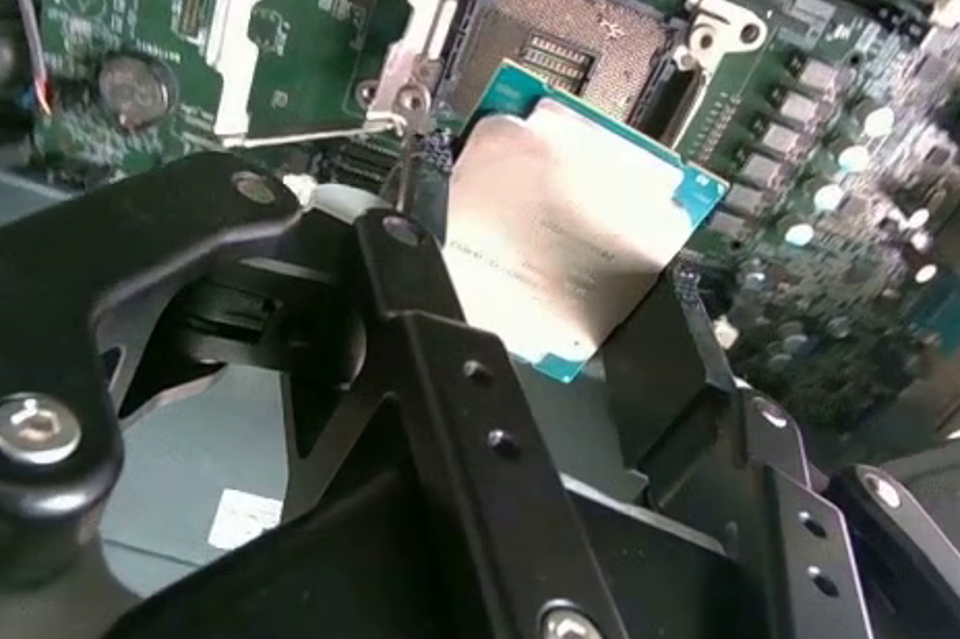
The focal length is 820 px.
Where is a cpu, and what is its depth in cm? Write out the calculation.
Location: (580, 209)
Edges: (449, 171), (648, 285)
Size in the image = sqrt((648 - 449)**2 + (285 - 171)**2) = 229 px
Actual size ~ 4.4 cm
Distance from the camera = focal length * actual size / size in the image = 820 * 4.4 / 229 = 15.8 cm
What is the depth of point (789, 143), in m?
0.240
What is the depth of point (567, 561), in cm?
6.9
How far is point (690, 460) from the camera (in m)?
0.124
